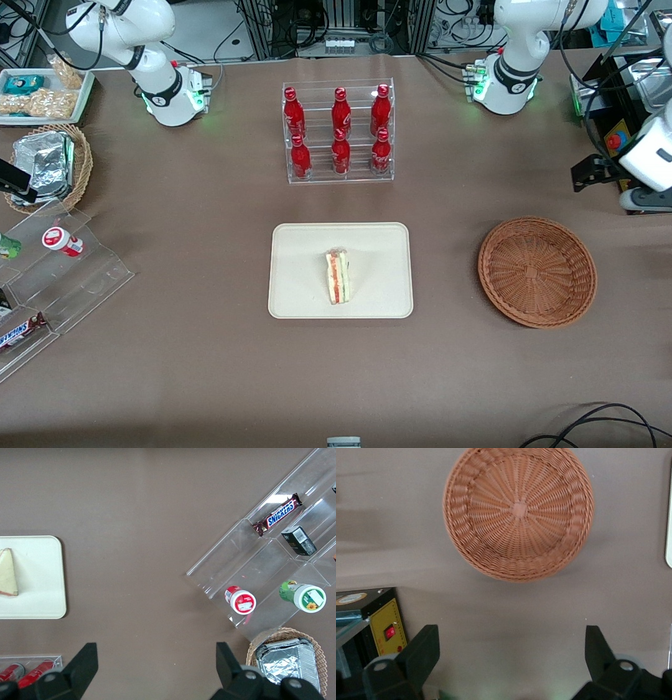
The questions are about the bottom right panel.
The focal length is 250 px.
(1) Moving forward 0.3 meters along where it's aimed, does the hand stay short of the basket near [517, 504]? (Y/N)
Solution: Y
